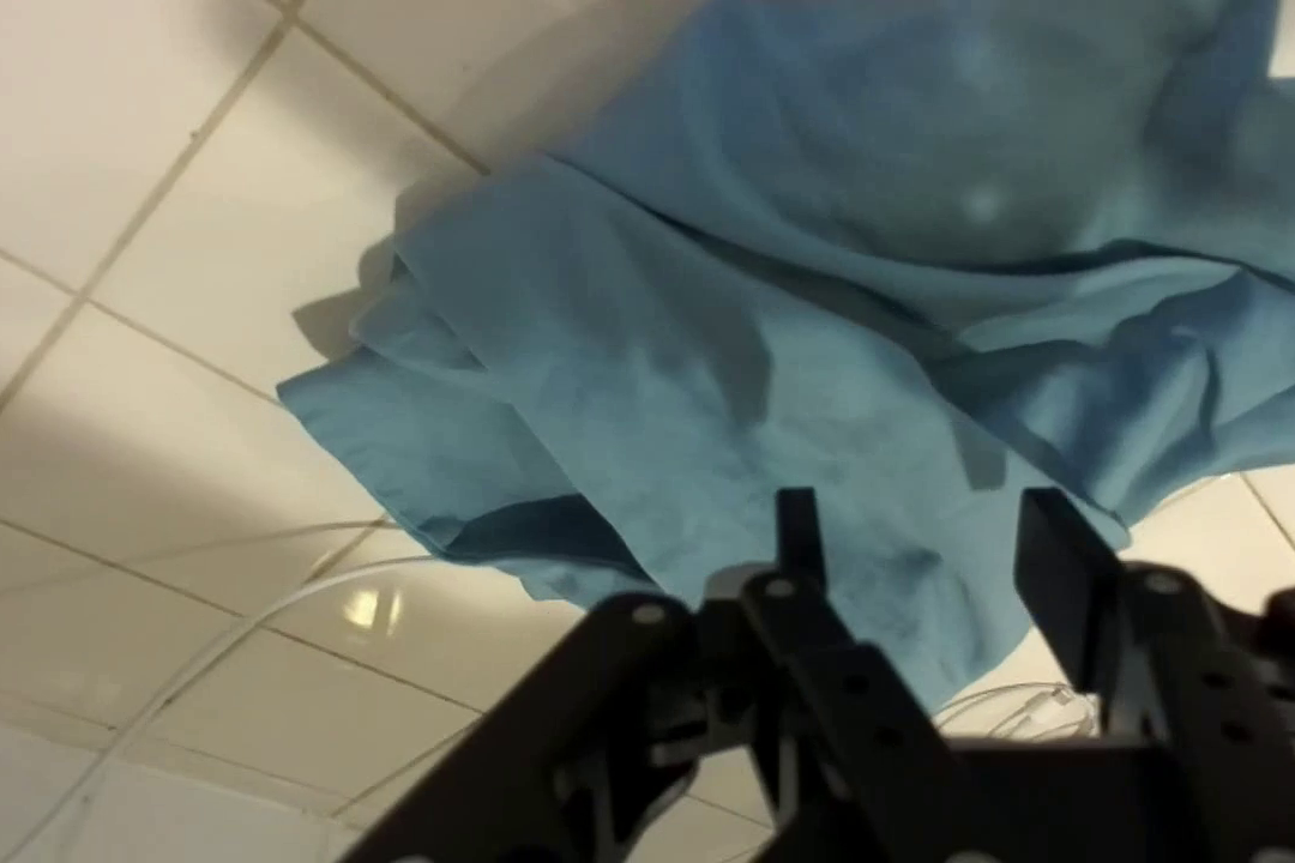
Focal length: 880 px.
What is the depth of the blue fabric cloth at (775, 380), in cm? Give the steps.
True size ≈ 28.4 cm
Edges: (469, 561), (1285, 80)
Size in the image = √((1285 - 469)² + (561 - 80)²) = 947 px
Distance from the camera = focal length · true size / size in the image = 880 · 28.4 / 947 = 26.4 cm
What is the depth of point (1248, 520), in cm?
36.8
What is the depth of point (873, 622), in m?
0.30
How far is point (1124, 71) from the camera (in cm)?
22.9
